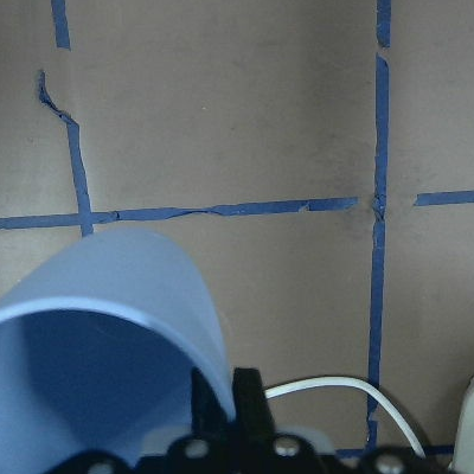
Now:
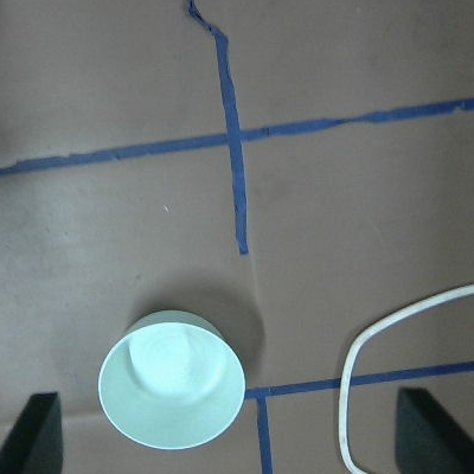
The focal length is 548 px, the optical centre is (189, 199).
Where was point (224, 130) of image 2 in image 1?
[76, 211]
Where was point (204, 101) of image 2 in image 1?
[56, 182]
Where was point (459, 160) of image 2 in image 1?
[304, 257]
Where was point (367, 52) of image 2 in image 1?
[214, 149]
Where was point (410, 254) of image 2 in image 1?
[258, 342]
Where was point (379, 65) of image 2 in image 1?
[225, 162]
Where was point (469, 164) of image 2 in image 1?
[315, 261]
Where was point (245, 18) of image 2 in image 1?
[96, 109]
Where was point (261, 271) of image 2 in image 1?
hidden
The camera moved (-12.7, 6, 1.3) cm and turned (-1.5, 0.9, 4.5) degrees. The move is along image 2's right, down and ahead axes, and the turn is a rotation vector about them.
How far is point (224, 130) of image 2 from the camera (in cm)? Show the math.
Match in image 1: (76, 211)
Lens distortion: small
Without the rotation = (76, 211) rotated by (1.5, -0.9, -4.5) degrees = (68, 206)
Disparity in x = 68 - 224 = -156 px
Pixels from centre = 68 - 189 = -121 px
Depth = (focal length * move right - pixels from centre * move ahead) / disparity = (548 * (-12.7) - (-121) * 1.3) / (-156) = (-6959.6 - (-157.3)) / (-156) = -6802.3 / (-156) = 43.6 cm
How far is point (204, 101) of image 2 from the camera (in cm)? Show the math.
Match in image 1: (56, 182)
Lens distortion: small
Without the rotation = (56, 182) rotated by (1.5, -0.9, -4.5) degrees = (45, 178)
Disparity in x = 45 - 204 = -159 px
Pixels from centre = 45 - 189 = -144 px
Depth = (focal length * move right - pixels from centre * move ahead) / disparity = (548 * (-12.7) - (-144) * 1.3) / (-159) = (-6959.6 - (-187.2)) / (-159) = -6772.4 / (-159) = 42.6 cm
